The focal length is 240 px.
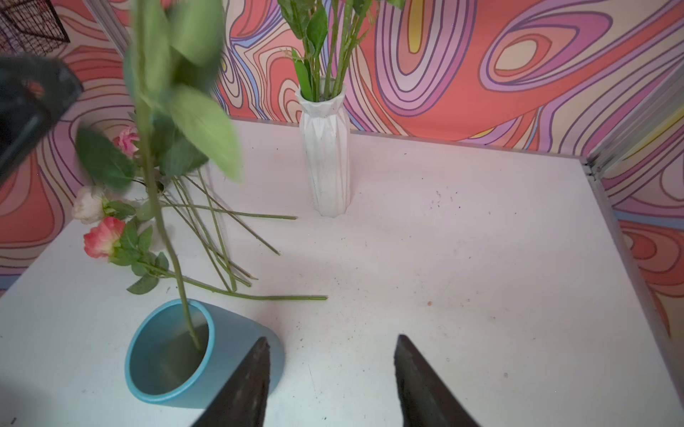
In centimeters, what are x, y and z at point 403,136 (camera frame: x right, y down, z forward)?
(19.8, -19.4, 64.5)

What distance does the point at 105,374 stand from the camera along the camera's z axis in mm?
382

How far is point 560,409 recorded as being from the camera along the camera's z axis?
1.049 feet

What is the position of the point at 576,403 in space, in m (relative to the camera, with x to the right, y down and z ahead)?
(0.332, 0.239, 0.322)

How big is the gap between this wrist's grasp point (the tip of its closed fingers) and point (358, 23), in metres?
0.29

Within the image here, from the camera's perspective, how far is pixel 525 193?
0.51 m

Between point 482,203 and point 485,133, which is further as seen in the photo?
point 485,133

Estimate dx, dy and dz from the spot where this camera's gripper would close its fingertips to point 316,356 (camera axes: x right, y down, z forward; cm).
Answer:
(-2.3, 15.8, 27.9)

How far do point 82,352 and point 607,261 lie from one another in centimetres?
91.4

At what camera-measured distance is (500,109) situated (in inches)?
21.43

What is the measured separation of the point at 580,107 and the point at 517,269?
1.188 feet

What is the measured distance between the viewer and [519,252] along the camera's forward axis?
17.33 inches

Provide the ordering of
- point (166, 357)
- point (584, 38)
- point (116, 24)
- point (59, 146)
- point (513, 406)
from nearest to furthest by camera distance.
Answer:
point (166, 357), point (513, 406), point (584, 38), point (59, 146), point (116, 24)

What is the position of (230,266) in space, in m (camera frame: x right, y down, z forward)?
(-0.195, 0.098, 0.468)

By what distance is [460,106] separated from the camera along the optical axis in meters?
0.57

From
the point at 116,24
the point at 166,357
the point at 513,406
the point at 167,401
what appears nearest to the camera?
the point at 167,401

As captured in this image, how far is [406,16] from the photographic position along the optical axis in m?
0.47

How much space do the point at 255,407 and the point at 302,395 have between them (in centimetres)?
34.2

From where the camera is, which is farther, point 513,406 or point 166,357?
point 513,406

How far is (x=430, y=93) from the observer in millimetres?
562

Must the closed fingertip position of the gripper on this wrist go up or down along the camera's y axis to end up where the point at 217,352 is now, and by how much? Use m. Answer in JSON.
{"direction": "down", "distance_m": 0.056}

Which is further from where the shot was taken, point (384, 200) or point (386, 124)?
point (386, 124)

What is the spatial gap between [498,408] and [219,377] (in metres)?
0.36

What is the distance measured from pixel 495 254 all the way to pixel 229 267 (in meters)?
0.50

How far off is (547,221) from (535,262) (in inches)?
3.86

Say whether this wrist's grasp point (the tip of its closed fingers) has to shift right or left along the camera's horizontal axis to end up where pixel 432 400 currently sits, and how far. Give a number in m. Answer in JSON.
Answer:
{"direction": "right", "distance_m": 0.027}

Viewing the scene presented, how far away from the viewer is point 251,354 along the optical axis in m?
0.08
